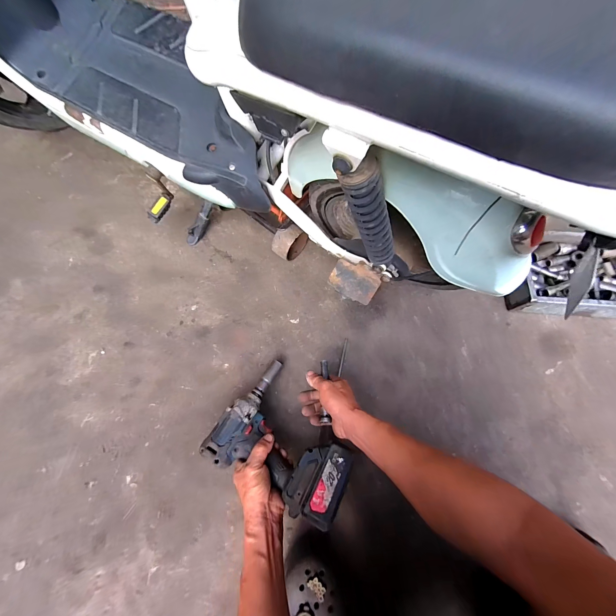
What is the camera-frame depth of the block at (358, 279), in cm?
49.1
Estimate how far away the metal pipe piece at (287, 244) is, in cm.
67.0
